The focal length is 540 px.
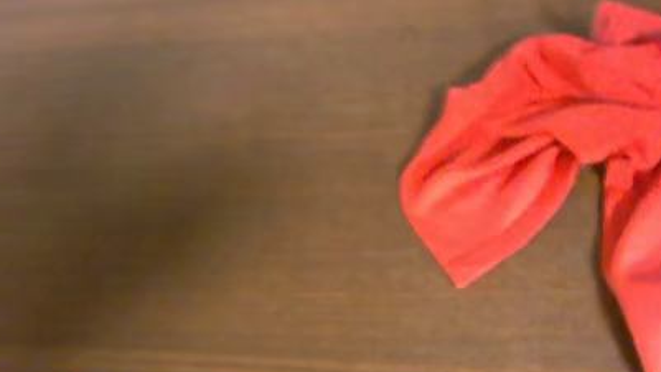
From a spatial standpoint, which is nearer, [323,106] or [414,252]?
[414,252]

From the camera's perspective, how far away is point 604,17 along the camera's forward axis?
13.08 inches

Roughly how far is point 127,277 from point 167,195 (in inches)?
2.36

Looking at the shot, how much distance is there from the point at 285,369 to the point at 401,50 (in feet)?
0.775

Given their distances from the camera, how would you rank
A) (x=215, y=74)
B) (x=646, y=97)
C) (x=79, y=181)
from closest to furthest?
(x=646, y=97), (x=79, y=181), (x=215, y=74)

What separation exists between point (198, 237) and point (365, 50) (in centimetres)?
18.0

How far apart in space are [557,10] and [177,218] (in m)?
0.309

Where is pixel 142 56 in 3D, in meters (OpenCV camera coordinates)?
(-0.144, -0.099, 0.416)

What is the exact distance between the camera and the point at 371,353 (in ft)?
0.989

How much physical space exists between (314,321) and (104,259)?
5.67 inches

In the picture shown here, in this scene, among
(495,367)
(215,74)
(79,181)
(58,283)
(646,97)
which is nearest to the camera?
(495,367)

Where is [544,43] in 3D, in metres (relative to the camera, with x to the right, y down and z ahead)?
(0.140, -0.093, 0.350)

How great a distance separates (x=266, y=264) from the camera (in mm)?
332

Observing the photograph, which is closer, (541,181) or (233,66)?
(541,181)

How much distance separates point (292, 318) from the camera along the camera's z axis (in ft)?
1.033

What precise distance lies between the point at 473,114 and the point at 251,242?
0.538 ft

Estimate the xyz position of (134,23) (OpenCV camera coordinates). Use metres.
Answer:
(-0.155, -0.128, 0.431)

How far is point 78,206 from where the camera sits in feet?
1.195

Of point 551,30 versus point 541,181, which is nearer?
point 541,181

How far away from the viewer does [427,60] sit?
0.387 meters

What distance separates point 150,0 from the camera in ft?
1.446

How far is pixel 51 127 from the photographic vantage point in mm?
396

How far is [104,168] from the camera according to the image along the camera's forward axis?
376 millimetres
